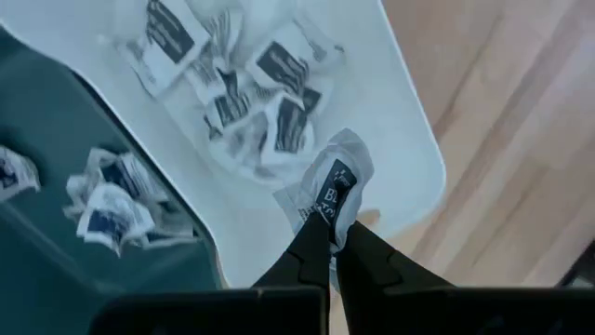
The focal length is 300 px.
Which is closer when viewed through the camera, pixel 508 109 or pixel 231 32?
pixel 231 32

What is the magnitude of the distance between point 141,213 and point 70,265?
0.09 metres

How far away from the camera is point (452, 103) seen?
0.755 feet

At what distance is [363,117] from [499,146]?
125 millimetres

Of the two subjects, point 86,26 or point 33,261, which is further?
point 33,261

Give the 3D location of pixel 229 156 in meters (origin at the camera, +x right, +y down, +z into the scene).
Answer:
(-0.049, -0.009, 0.206)

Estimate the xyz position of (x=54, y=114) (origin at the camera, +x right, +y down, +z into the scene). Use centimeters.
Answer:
(-16.0, -3.6, 19.3)

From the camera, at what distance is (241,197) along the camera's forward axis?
0.23 m

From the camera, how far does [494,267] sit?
0.983 ft

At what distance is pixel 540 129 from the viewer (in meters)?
0.25

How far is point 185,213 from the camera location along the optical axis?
0.726ft

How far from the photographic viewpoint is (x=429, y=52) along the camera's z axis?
0.702 feet

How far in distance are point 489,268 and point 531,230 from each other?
0.176ft

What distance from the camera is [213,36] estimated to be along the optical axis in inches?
7.06

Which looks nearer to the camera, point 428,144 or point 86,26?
point 86,26

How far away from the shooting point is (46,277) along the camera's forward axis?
22.3cm

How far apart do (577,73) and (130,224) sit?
1.175 ft
